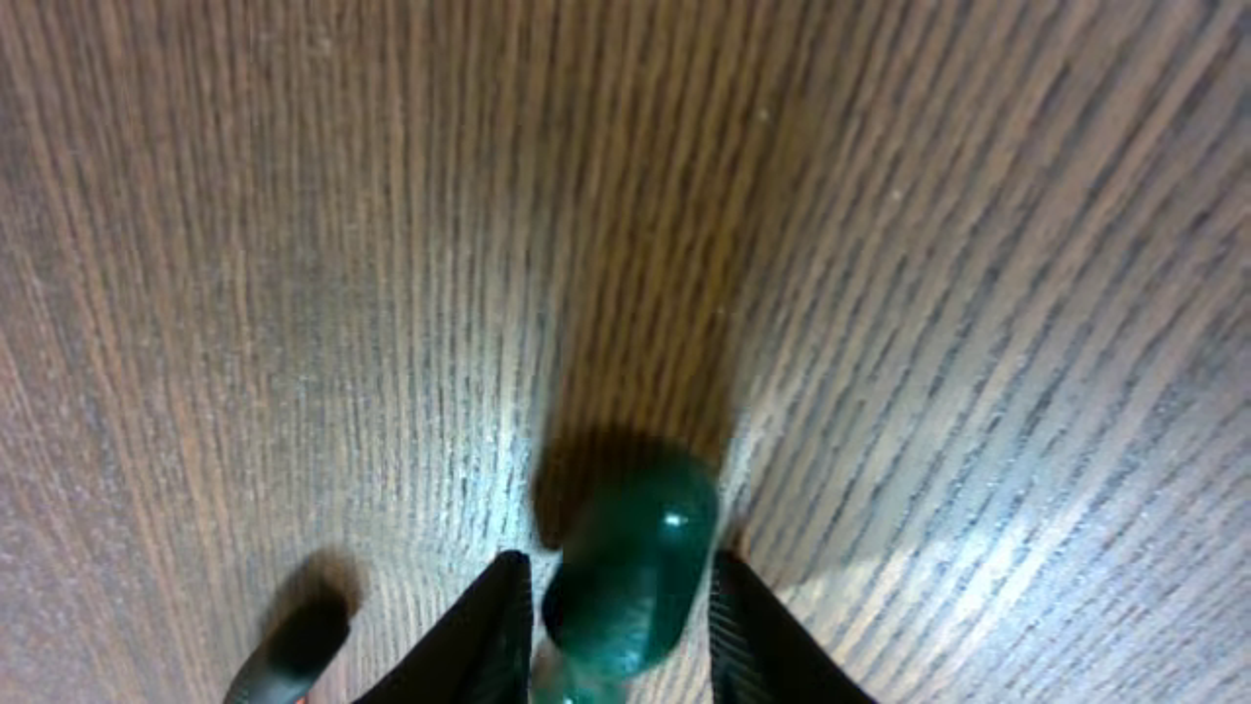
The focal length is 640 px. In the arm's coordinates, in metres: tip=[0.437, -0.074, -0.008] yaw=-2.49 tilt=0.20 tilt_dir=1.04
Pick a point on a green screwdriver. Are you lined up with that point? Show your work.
Green screwdriver: pixel (630, 558)
Going straight down, the gripper lands at: (618, 582)
Offset right in the picture: about 0.002 m
Offset up in the picture: about 0.011 m
Picture right, in the arm's axes = (cos(yaw), sin(yaw)) = (cos(-2.49), sin(-2.49)) = (-0.795, -0.606)
Picture up, in the arm's axes = (-sin(yaw), cos(yaw)) = (0.606, -0.795)
Move = offset right * picture right + offset up * picture up = 0.002 * (-0.795, -0.606) + 0.011 * (0.606, -0.795) = (0.005, -0.010) m
Goal = tip + move = (0.437, -0.074) + (0.005, -0.010) = (0.442, -0.084) m
Distance to move = sqrt(0.005^2 + (-0.010)^2) = 0.011 m
Lined up (within 0.02 m)? 0.011 < 0.02, so yes
